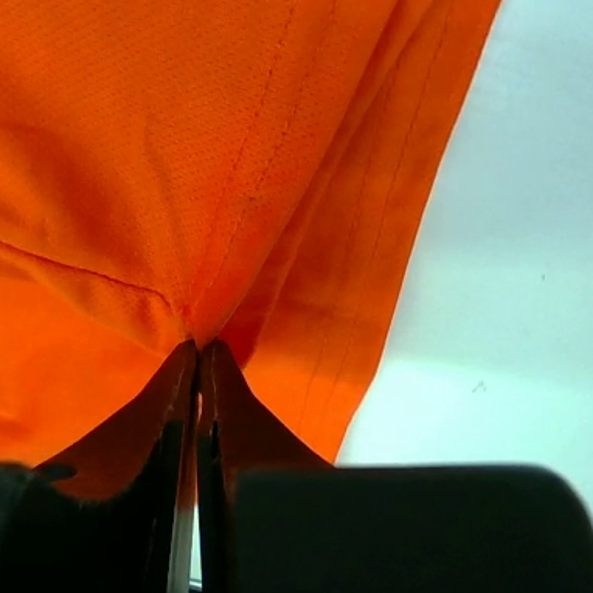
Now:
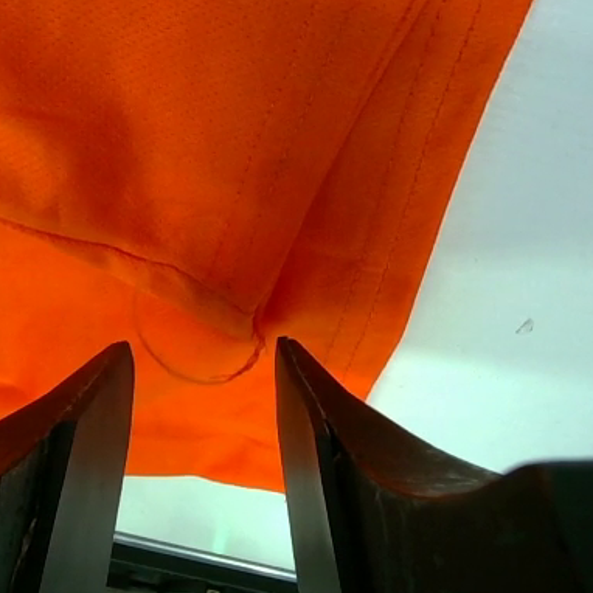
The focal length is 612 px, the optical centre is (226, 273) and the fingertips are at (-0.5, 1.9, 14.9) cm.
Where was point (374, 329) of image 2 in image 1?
[348, 372]
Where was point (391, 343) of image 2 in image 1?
[364, 384]
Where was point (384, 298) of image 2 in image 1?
[356, 343]
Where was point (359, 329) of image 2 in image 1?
[334, 371]
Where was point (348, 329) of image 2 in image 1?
[325, 371]
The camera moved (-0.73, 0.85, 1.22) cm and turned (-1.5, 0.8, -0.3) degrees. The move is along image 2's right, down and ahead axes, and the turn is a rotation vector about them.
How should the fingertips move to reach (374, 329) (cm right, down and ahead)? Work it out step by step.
Match in image 1: (348, 372)
Lens distortion: small
With the camera's turn undone = (348, 372) rotated by (1.5, -0.8, 0.3) degrees = (338, 356)
Shift in x = 338 - 374 = -36 px
Pixels from centre = 338 - 226 = 112 px
Depth = (focal length * move right - pixels from centre * move ahead) / shift = (612 * (-0.73) - 112 * 1.22) / (-36) = (-446.76 - 136.64) / (-36) = -583.4 / (-36) = 16.2 cm
Right of the camera = (x - centre x) * depth / focal length = (374 - 226) * 16.2 / 612 = 3.9 cm
Down from the camera = (y - centre y) * depth / focal length = (329 - 273) * 16.2 / 612 = 1.5 cm
From the fingertips = (right, down, depth) - fingertips = (3.9, 1.5, 16.2) - (-0.5, 1.9, 14.9) = (4.4, -0.4, 1.3) cm
Would the fingertips close on that exact spot? maybe
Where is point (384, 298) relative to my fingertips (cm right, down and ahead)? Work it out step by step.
Match in image 1: (356, 343)
Lens distortion: small
With the camera's turn undone = (356, 343) rotated by (1.5, -0.8, 0.3) degrees = (346, 327)
Shift in x = 346 - 384 = -38 px
Pixels from centre = 346 - 226 = 120 px
Depth = (focal length * move right - pixels from centre * move ahead) / shift = (612 * (-0.73) - 120 * 1.22) / (-38) = (-446.76 - 146.4) / (-38) = -593.16 / (-38) = 15.6 cm
Right of the camera = (x - centre x) * depth / focal length = (384 - 226) * 15.6 / 612 = 4.0 cm
Down from the camera = (y - centre y) * depth / focal length = (298 - 273) * 15.6 / 612 = 0.6 cm
From the fingertips = (right, down, depth) - fingertips = (4.0, 0.6, 15.6) - (-0.5, 1.9, 14.9) = (4.5, -1.3, 0.7) cm
Would the fingertips close on that exact spot? maybe
